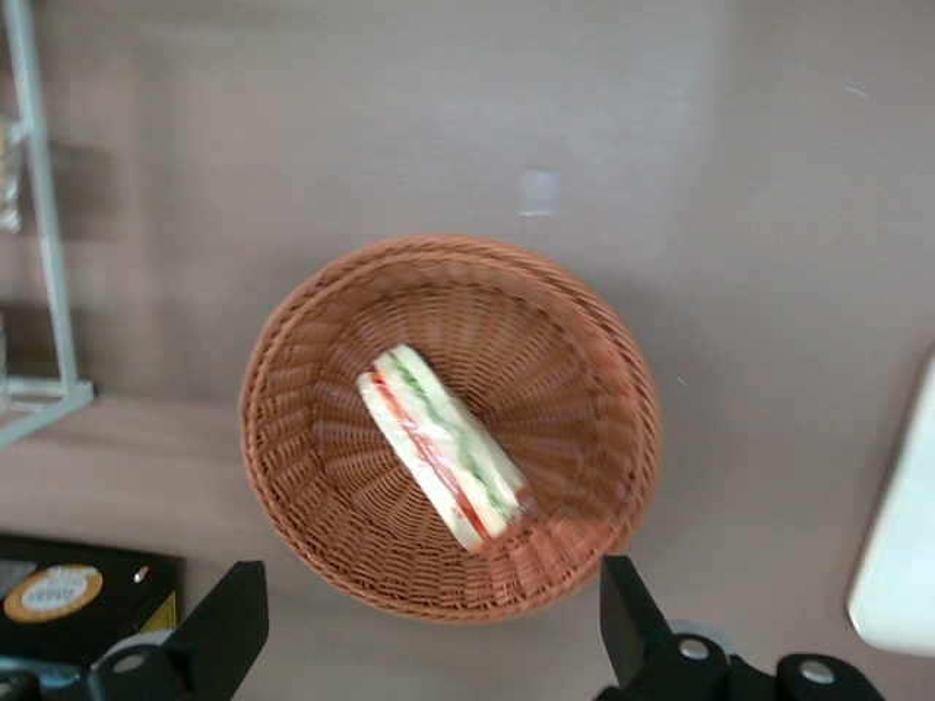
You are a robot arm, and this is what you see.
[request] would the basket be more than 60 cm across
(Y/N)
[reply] N
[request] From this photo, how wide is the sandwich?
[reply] 5.4 cm
